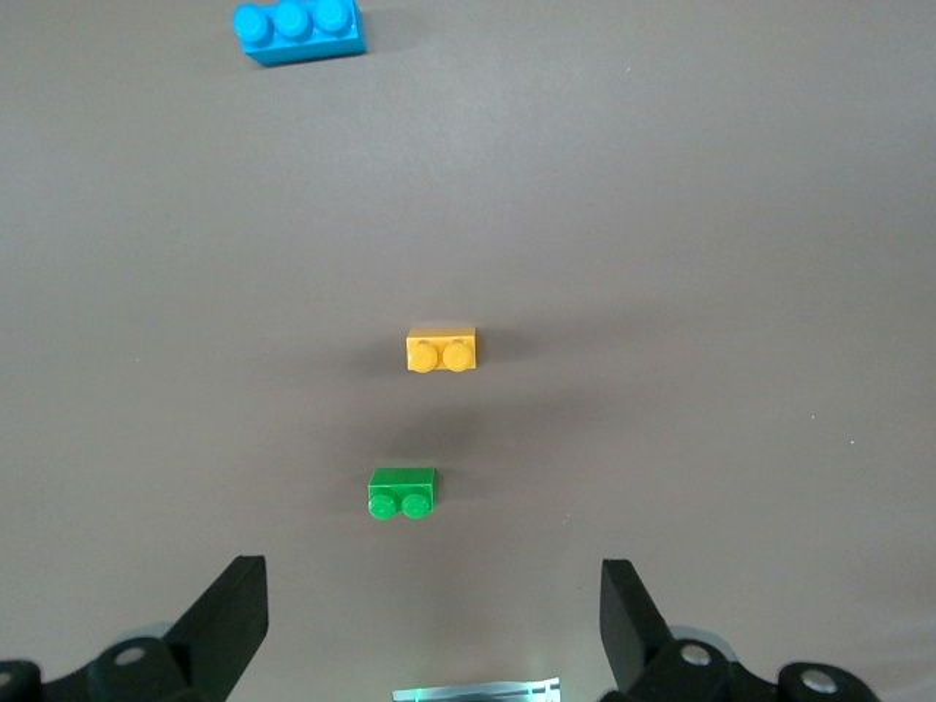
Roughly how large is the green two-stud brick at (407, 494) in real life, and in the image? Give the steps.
Real size: about 6.5 cm
Edges: (367, 494), (435, 494)
Size in the image = 435 - 367 = 68 px
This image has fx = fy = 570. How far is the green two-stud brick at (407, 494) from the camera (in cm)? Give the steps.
Depth = focal length * real size / size in the image = 570 * 6.5 / 68 = 54.5 cm
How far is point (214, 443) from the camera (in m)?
0.571
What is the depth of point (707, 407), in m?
0.566
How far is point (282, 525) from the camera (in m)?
0.595
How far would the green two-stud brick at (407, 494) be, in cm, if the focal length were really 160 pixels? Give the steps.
Depth = focal length * real size / size in the image = 160 * 6.5 / 68 = 15.3 cm
